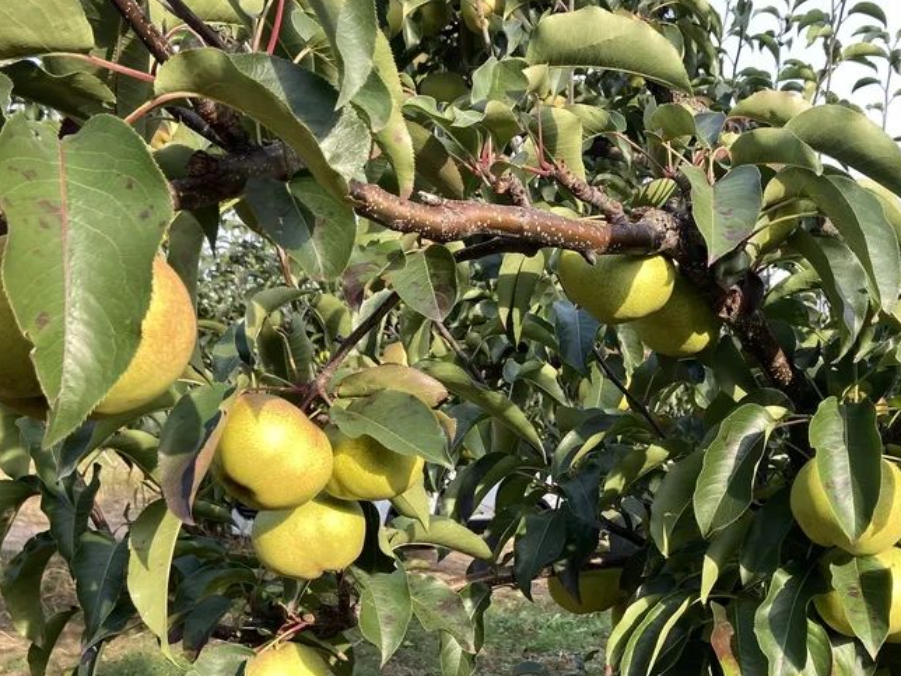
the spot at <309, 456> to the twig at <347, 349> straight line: 63 mm
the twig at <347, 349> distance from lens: 656 mm
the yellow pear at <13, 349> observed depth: 460 mm
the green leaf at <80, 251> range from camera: 398 mm
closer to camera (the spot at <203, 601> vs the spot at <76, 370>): the spot at <76, 370>
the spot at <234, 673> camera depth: 833 mm
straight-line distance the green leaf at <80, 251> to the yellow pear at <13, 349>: 88 mm
